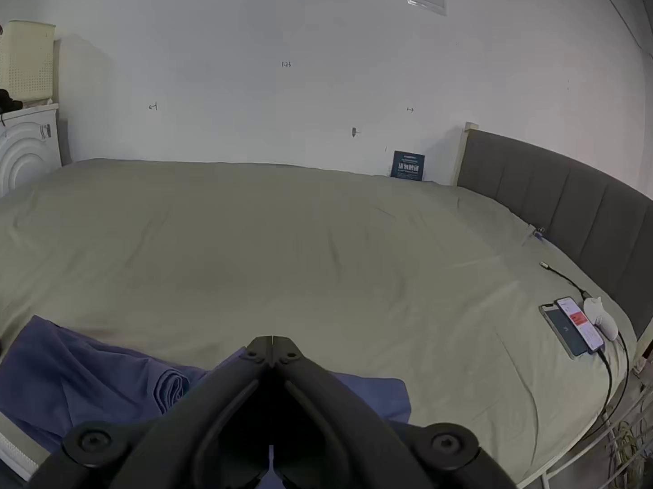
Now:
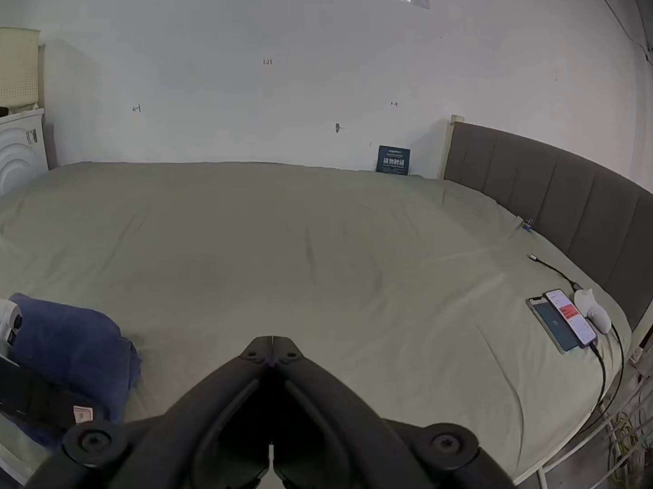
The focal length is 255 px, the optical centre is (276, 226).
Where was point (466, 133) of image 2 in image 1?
[480, 141]
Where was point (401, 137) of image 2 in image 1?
[416, 143]
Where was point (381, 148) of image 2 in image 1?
[397, 153]
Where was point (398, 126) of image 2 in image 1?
[413, 132]
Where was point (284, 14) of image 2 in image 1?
[302, 17]
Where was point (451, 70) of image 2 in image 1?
[465, 78]
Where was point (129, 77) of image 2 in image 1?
[145, 75]
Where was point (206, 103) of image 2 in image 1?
[223, 104]
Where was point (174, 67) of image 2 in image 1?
[192, 67]
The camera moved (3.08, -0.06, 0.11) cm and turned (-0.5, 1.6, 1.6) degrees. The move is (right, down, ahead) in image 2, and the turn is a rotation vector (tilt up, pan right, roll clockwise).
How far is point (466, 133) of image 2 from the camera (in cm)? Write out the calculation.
Match in image 1: (480, 141)
Lens distortion: too large to triangulate
Estimated depth ≈ 91.1 cm
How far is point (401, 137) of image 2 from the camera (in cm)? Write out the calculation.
Match in image 1: (416, 143)
Lens distortion: too large to triangulate
Estimated depth ≈ 111.3 cm
